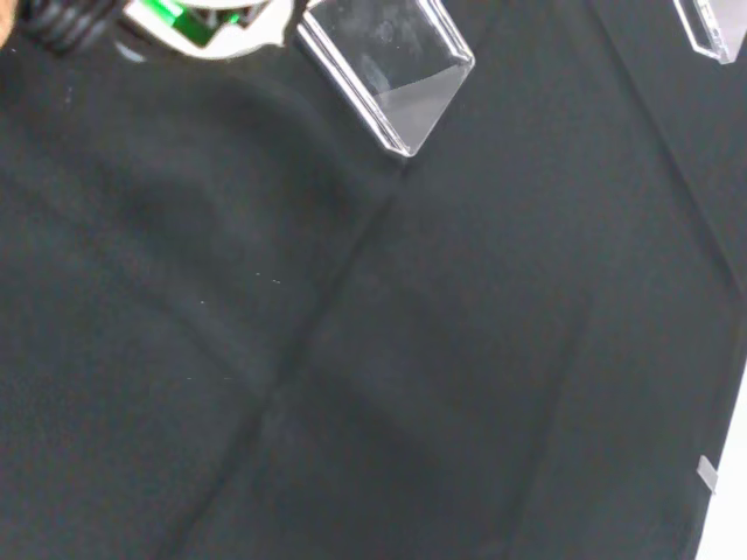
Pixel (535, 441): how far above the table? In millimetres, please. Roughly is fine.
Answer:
0
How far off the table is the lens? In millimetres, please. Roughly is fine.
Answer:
299
